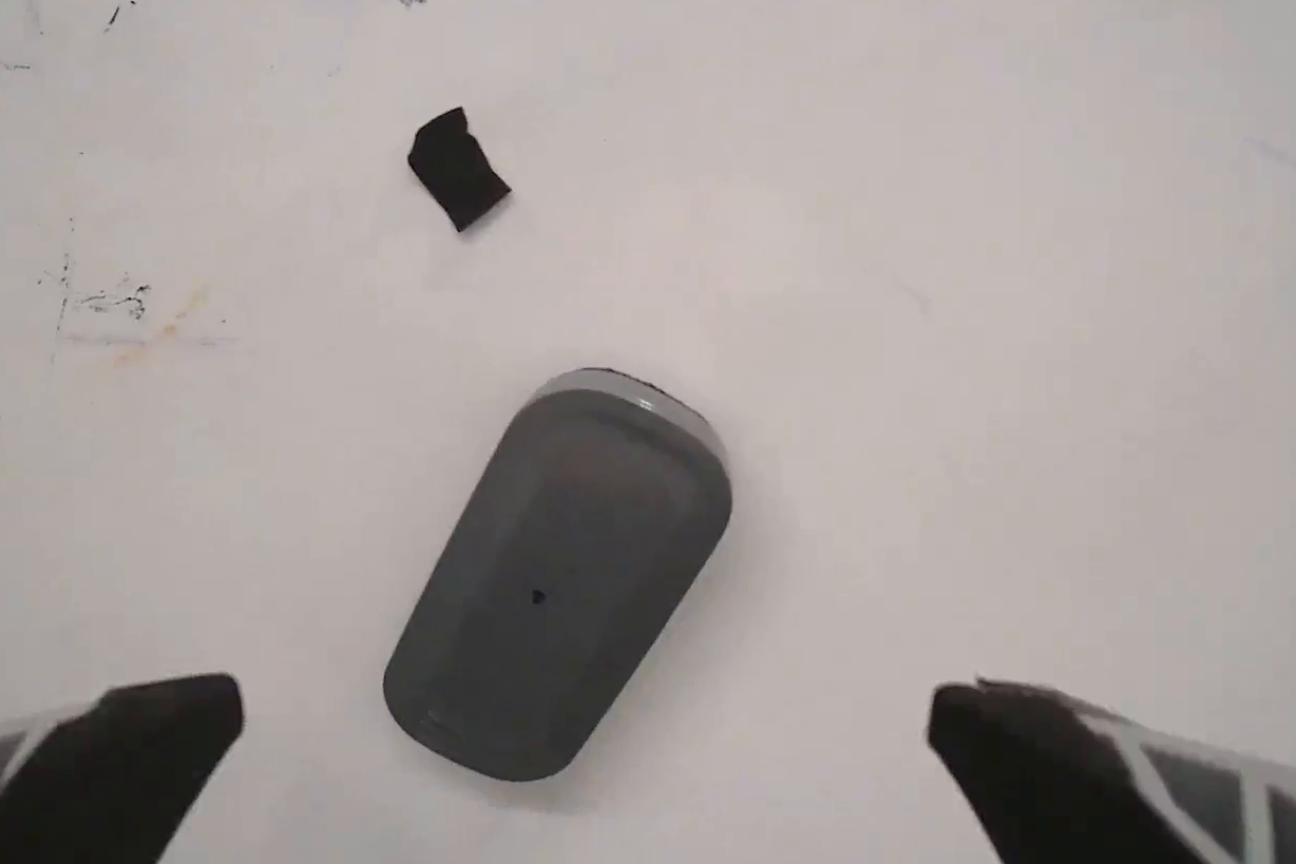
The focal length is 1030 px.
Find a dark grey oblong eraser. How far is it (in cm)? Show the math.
Position in the image: (592, 520)
Edge pixels: (458, 521), (658, 633)
Size in pixels = sqrt((658 - 458)^2 + (633 - 521)^2) = 229 px
Physical size: about 5.7 cm
Distance = focal length * physical size / size in pixels = 1030 * 5.7 / 229 = 25.6 cm
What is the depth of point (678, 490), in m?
0.23
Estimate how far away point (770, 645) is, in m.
0.28
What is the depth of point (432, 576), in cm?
26.3
